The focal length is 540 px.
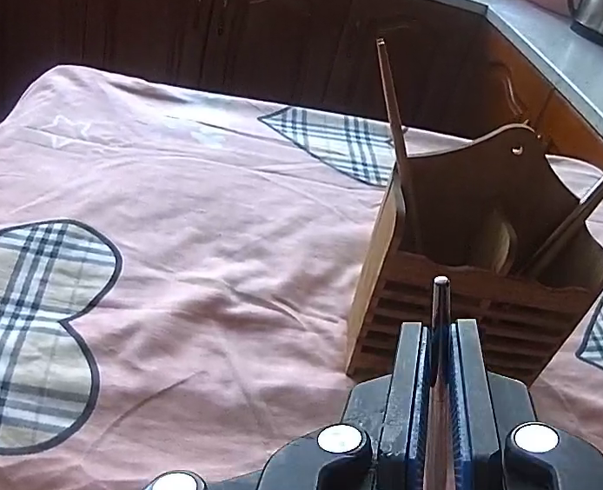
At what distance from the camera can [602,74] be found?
1018 mm

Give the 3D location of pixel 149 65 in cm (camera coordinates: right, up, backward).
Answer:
(-43.6, 47.2, -137.8)

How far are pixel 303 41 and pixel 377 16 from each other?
0.21 meters

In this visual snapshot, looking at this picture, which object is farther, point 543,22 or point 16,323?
point 543,22

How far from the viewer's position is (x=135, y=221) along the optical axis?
1.449 feet

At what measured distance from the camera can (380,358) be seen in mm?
357

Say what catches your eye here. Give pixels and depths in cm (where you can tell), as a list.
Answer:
- wooden utensil holder [480,273]: 30.3 cm
- thin metal utensil handle [434,464]
- pink tablecloth [155,238]: 43.4 cm

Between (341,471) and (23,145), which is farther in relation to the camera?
(23,145)

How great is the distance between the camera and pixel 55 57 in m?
1.34

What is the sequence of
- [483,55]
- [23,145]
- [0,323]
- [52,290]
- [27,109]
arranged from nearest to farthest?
[0,323] < [52,290] < [23,145] < [27,109] < [483,55]

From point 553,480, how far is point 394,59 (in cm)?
143.8

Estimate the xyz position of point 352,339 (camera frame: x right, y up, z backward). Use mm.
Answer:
(34, -65, -366)

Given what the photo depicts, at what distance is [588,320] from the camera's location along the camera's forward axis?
0.46 metres

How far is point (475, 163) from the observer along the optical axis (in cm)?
32.7

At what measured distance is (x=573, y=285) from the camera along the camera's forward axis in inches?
12.84

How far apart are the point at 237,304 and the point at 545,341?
0.22 metres

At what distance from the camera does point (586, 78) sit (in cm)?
95.5

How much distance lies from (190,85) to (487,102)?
798 mm
